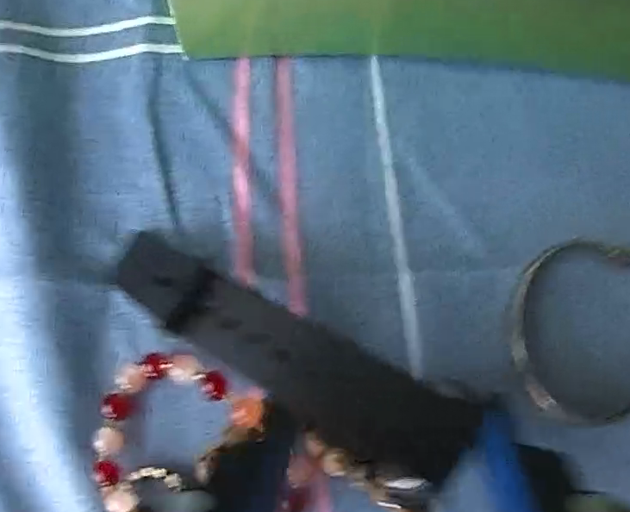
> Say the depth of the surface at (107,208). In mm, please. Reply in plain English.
Along the camera's viewing axis, the surface at (107,208) is 157 mm out.
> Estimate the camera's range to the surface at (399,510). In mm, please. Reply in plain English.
The z-distance from the camera to the surface at (399,510) is 131 mm.
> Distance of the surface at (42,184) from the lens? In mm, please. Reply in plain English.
The depth of the surface at (42,184) is 157 mm.
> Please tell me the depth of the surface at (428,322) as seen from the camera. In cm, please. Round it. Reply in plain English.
Looking through the camera, the surface at (428,322) is about 15 cm away.
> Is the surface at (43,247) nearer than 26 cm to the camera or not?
Yes
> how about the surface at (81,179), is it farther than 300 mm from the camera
No
